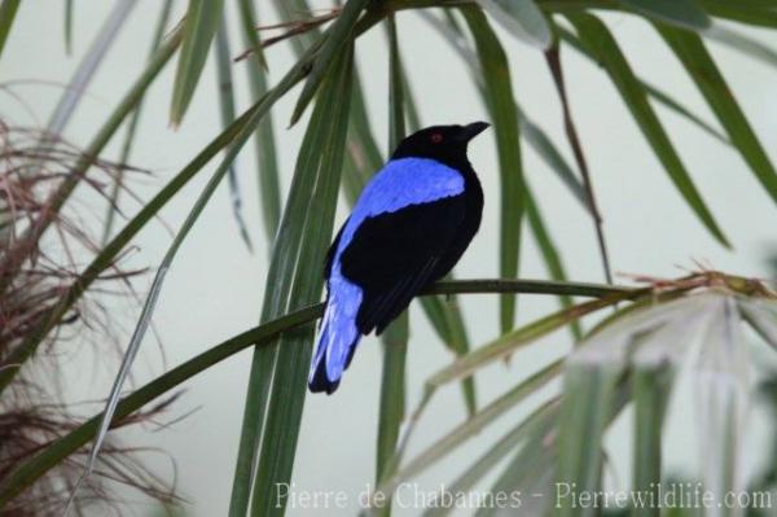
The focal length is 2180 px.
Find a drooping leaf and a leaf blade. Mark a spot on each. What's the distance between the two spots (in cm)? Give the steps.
Drooping leaf: at (395, 327), depth: about 170.5 cm
Leaf blade: at (505, 149), depth: about 176.8 cm
Offset in the image plane: about 16.8 cm
Depth offset = 176.8 - 170.5 = 6.3 cm
Total distance = sqrt(offset in the image plane^2 + depth offset^2) = sqrt(16.8^2 + 6.3^2) = 17.9 cm
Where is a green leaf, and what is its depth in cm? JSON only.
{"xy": [176, 245], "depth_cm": 151.5}
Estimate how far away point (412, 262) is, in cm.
156.4
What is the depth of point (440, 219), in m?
1.620
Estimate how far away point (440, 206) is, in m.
1.629
